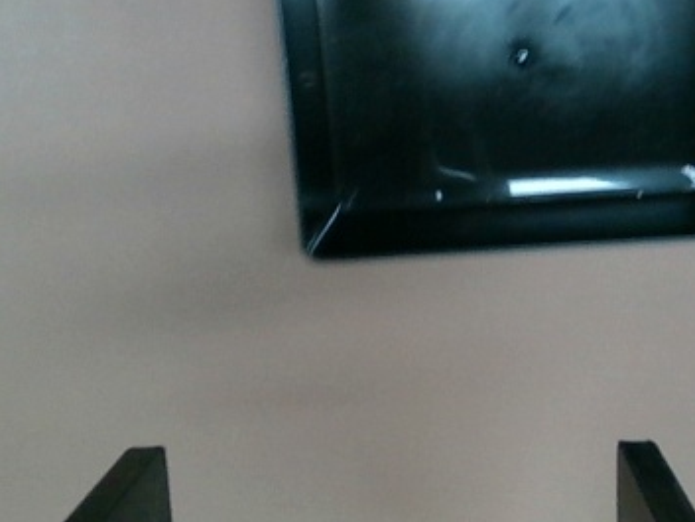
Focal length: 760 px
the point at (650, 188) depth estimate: 57.1 cm
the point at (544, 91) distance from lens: 56.1 cm
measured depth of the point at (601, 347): 61.7 cm
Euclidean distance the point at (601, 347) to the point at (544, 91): 21.7 cm
